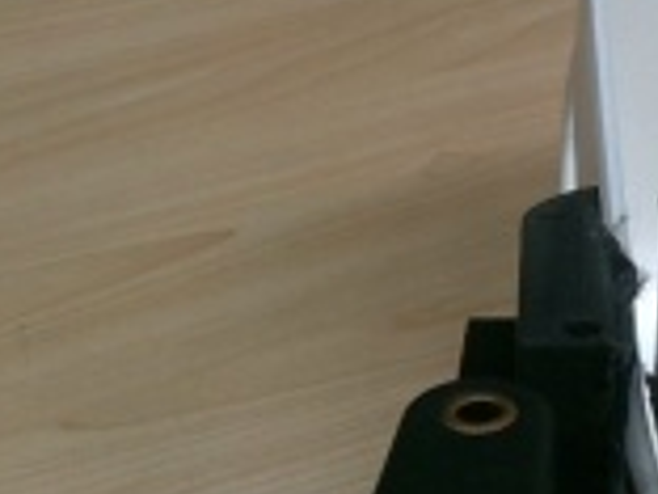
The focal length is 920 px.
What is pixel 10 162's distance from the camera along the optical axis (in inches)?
13.10

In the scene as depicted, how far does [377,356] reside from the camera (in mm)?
261

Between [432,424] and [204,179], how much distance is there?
0.252 metres

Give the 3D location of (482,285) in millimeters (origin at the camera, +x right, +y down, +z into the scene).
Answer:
(47, 11, 273)

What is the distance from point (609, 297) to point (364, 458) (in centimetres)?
16.6

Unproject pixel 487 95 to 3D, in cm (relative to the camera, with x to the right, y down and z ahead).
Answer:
(5.8, -5.6, 33.3)

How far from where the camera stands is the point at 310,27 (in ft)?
1.214

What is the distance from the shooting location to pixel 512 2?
372 millimetres

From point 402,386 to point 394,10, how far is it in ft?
0.592

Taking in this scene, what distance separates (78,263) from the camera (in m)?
0.298

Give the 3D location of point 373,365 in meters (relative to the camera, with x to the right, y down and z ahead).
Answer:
(0.013, 0.033, 0.259)

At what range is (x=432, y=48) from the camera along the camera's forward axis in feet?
1.166

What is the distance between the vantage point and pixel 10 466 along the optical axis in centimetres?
25.3

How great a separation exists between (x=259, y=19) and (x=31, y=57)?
8.3cm

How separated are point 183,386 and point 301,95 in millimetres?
125

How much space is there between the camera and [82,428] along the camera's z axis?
0.258m

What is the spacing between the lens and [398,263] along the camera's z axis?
28.4 cm

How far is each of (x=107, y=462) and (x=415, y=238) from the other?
107 mm
